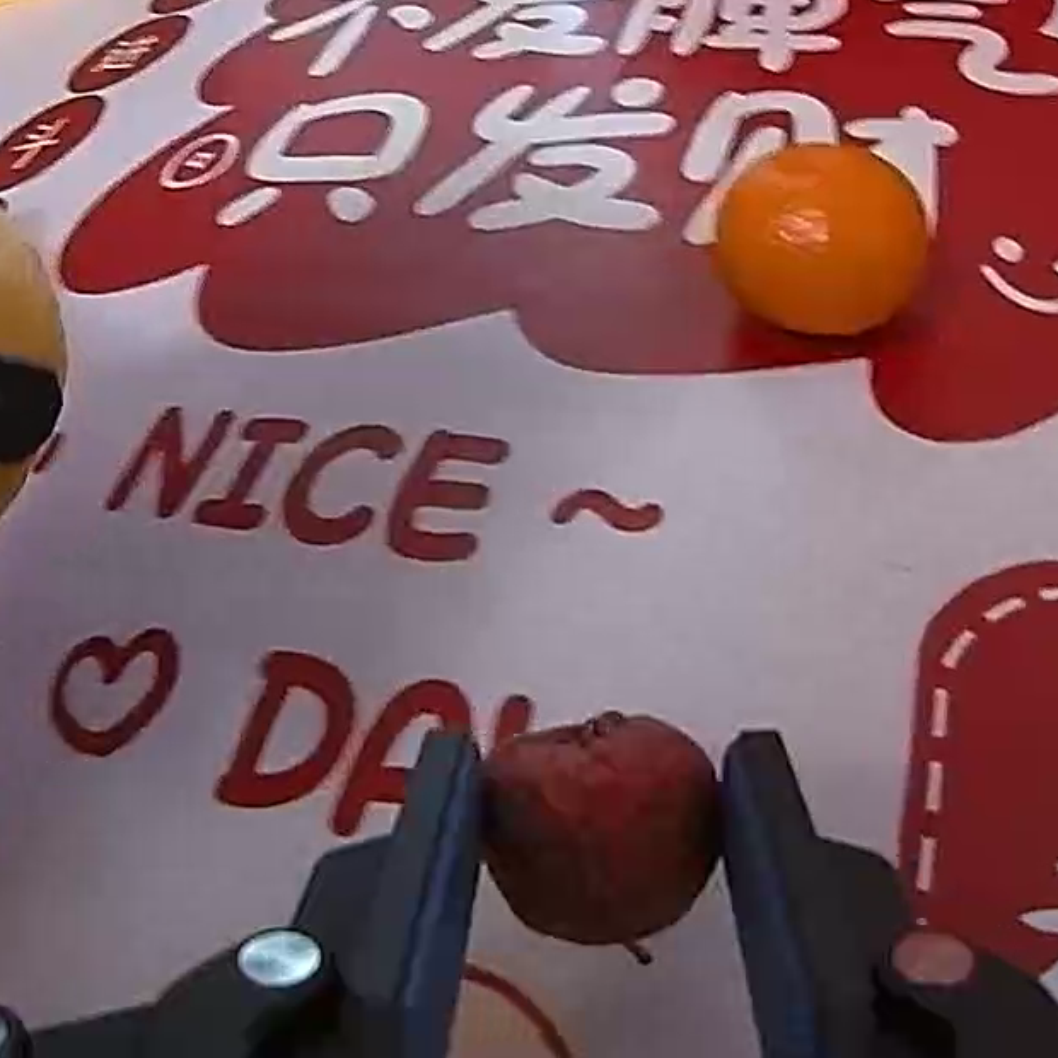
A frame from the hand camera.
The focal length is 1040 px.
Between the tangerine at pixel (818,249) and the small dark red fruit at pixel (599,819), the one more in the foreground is the small dark red fruit.
